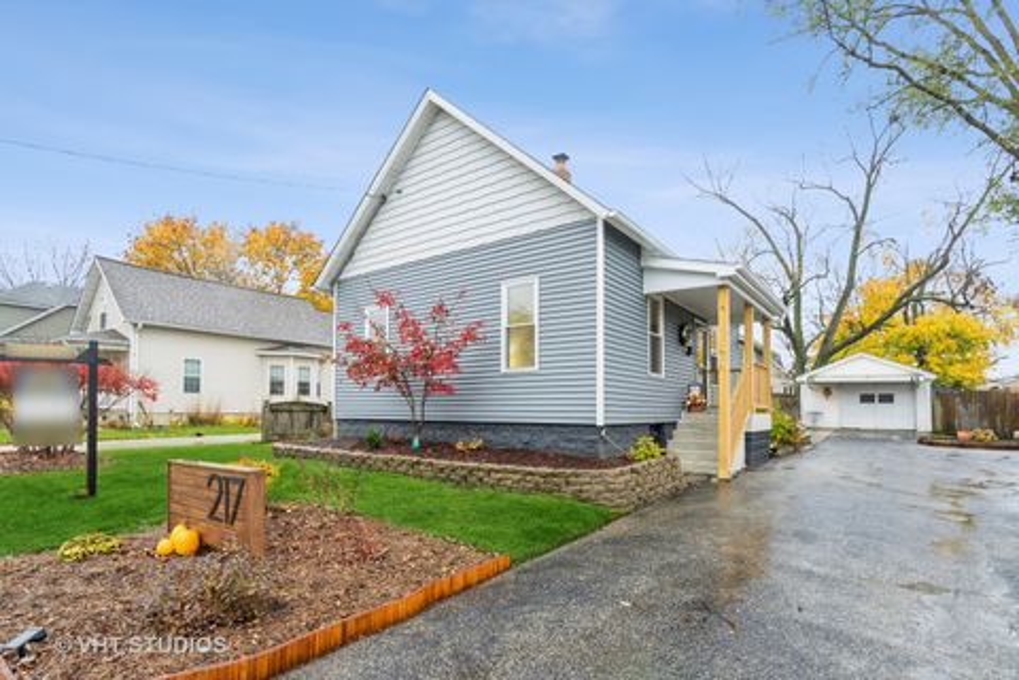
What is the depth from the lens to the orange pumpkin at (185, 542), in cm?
503.3
